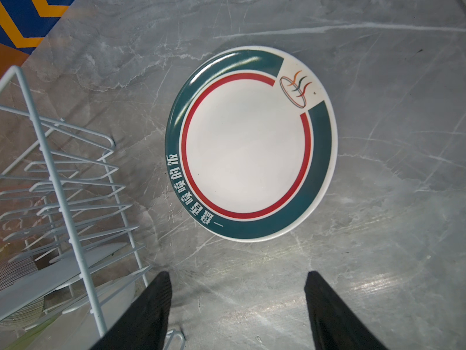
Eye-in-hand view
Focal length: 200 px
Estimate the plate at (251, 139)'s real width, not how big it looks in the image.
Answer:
Just about 18 centimeters.
